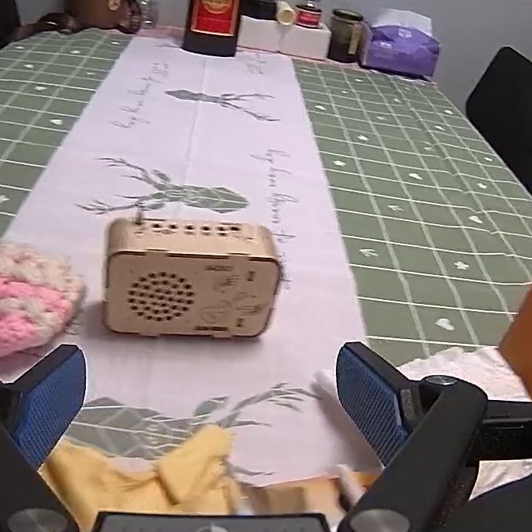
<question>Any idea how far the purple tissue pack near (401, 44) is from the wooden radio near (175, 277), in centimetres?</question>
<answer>86.8 centimetres</answer>
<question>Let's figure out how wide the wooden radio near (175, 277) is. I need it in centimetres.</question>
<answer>7.7 centimetres</answer>
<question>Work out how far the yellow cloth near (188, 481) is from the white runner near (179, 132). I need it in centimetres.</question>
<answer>47.3 centimetres</answer>
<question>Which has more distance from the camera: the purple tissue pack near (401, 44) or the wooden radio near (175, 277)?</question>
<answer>the purple tissue pack</answer>
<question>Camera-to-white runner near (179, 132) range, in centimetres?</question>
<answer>69.4 centimetres</answer>
